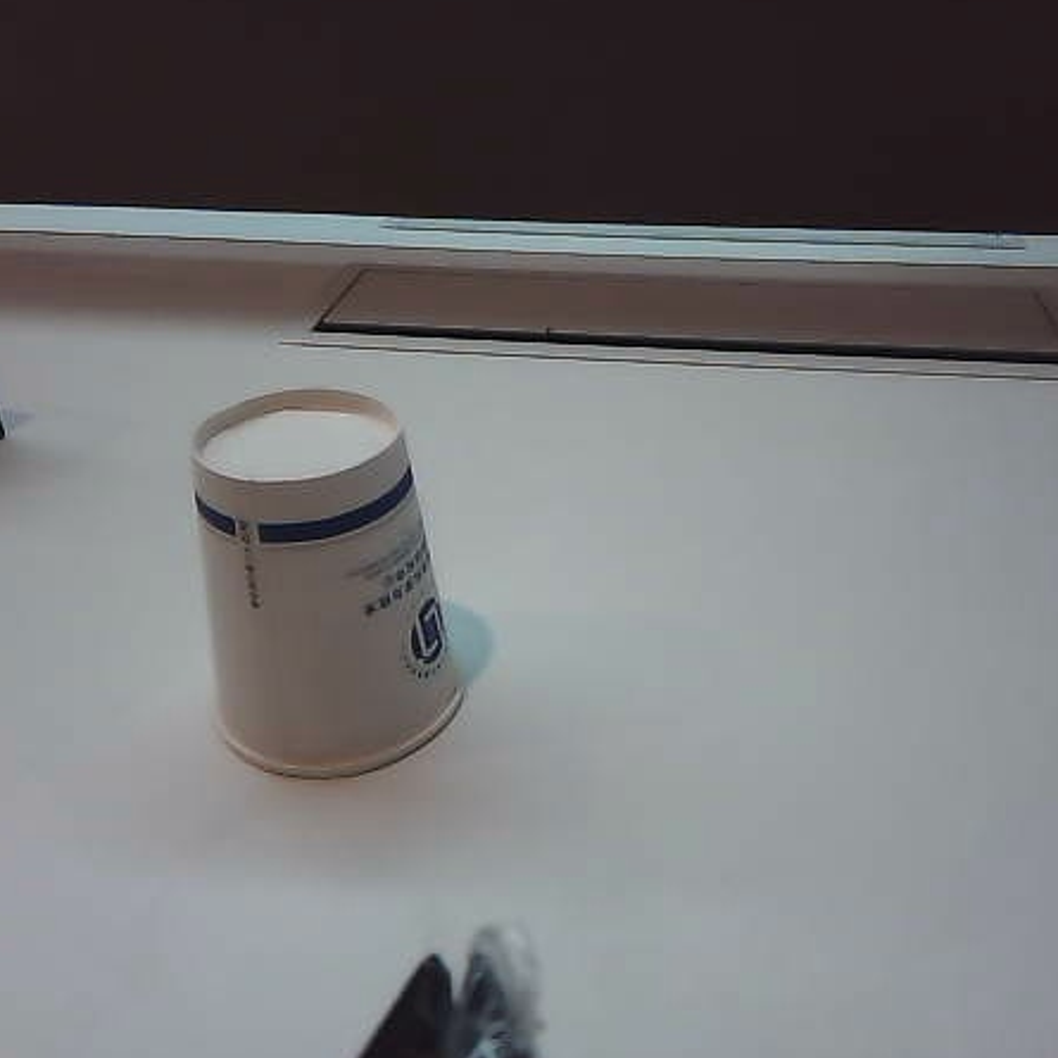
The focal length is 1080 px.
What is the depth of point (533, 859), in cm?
27.1
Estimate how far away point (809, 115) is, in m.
0.584
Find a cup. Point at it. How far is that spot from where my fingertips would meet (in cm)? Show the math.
Where the fingertips would meet: at (461, 971), depth ≈ 9.6 cm
Cup: at (329, 643), depth ≈ 27.9 cm
Forward = object depth - fingertip depth = 27.9 - 9.6 = 18.3 cm
Right of the fingertips ≈ -5.1 cm
Down from the fingertips ≈ -1.3 cm
Distance = √(forward² + right² + down²) = √(18.3² + (-5.1)² + (-1.3)²) = 19.0 cm
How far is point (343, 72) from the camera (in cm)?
60.3
